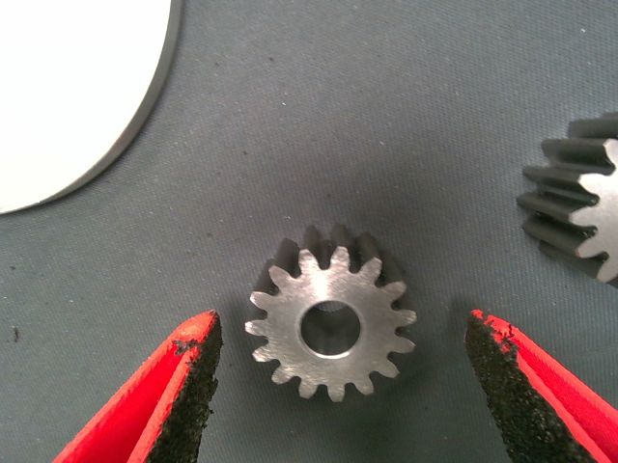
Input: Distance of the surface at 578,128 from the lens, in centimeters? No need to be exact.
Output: About 10 cm from the camera.
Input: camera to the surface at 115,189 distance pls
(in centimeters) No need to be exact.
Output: About 11 cm from the camera.
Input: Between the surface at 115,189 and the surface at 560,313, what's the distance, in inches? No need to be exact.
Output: Roughly 6 in in a straight line.
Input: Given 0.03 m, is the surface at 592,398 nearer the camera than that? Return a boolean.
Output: False
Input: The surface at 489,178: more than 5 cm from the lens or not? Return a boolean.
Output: True
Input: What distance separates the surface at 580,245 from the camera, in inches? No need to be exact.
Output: 3 in, roughly.
